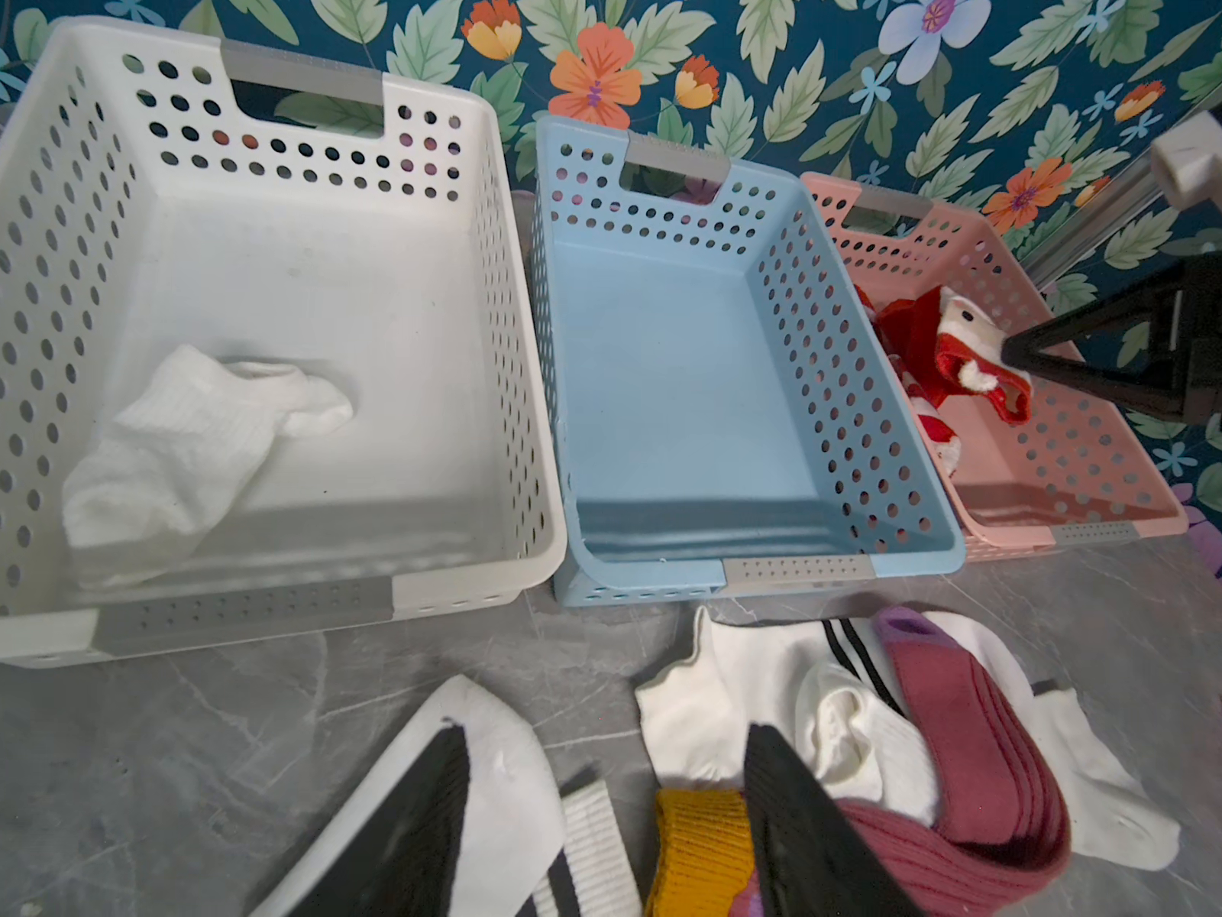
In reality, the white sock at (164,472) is 0.06 metres wide.
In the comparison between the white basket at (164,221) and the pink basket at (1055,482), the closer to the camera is the white basket.
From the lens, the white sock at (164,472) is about 0.21 metres away.
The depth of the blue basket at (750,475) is 0.35 metres.
